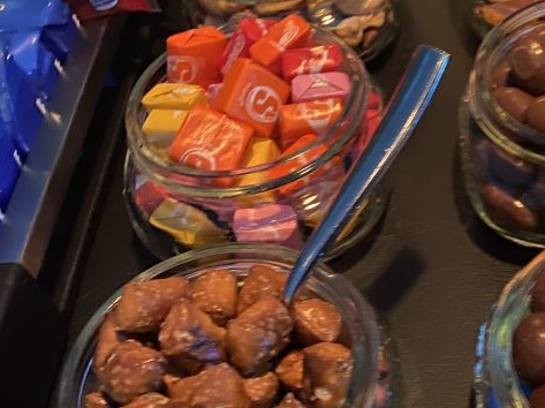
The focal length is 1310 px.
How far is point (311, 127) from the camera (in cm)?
41.8
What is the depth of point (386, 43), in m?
0.498
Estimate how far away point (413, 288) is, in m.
0.420
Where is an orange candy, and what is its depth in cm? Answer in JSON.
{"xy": [252, 95], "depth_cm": 41.9}
